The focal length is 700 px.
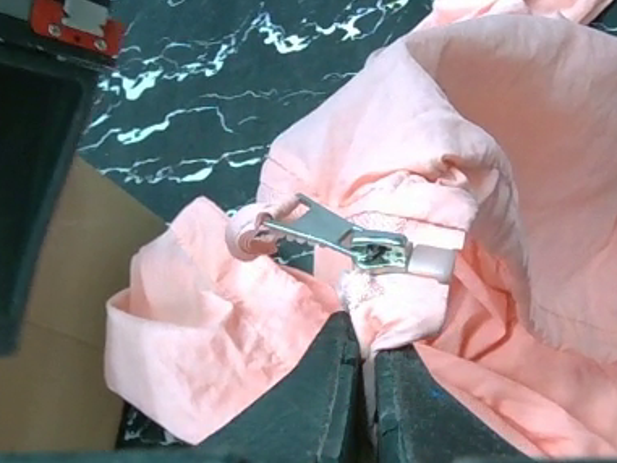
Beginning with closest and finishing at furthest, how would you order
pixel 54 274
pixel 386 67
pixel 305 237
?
pixel 305 237, pixel 386 67, pixel 54 274

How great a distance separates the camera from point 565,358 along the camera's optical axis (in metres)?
0.35

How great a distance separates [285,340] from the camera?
0.37 meters

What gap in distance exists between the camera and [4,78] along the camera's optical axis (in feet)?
0.55

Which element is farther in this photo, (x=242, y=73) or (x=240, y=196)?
(x=242, y=73)

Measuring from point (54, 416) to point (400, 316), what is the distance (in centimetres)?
35.0

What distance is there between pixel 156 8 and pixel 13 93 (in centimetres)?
52.0

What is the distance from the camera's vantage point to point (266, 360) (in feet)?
1.20

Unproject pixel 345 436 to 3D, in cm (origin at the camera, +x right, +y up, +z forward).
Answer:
(0.5, -2.6, 8.8)

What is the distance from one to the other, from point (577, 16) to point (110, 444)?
0.40m

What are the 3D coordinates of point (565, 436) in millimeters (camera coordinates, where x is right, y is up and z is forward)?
(121, -96, 315)

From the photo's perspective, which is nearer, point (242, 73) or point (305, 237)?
point (305, 237)

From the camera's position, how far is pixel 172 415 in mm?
365

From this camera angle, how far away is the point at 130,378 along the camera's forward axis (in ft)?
1.29

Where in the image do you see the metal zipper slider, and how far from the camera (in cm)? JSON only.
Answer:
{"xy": [360, 243], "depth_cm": 13.3}

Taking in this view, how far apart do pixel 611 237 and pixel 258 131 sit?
0.923 ft

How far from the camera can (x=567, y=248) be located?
33.0 cm

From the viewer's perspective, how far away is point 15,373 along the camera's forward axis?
0.39 metres
